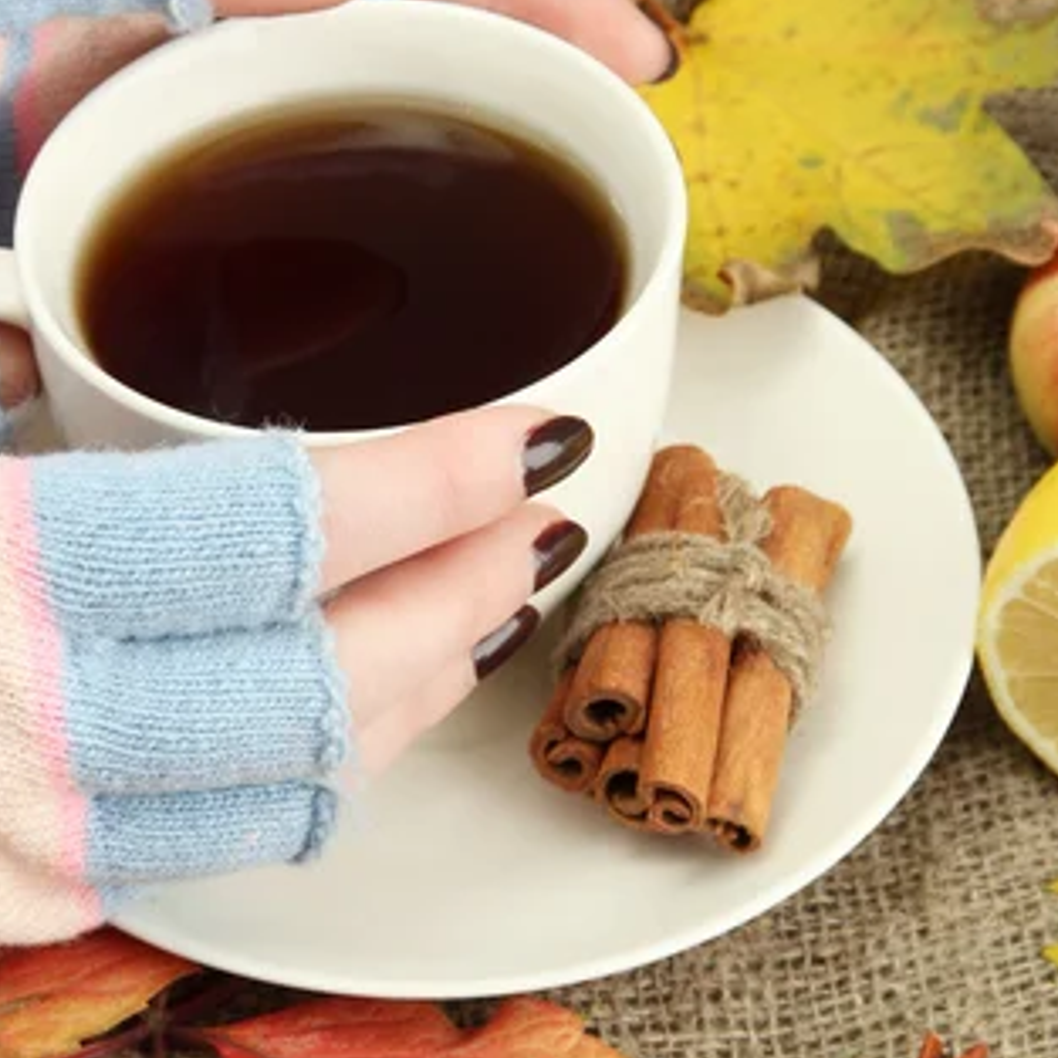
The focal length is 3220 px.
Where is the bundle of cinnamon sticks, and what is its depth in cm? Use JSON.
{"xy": [687, 677], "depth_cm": 45.8}
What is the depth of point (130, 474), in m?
0.419
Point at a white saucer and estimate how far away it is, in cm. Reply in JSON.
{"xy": [552, 853], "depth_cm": 46.1}
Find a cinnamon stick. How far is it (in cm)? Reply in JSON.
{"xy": [687, 677], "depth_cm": 45.8}
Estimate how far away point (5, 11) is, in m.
0.481
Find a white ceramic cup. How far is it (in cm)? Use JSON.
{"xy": [312, 76], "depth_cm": 49.4}
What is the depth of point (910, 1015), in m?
0.469
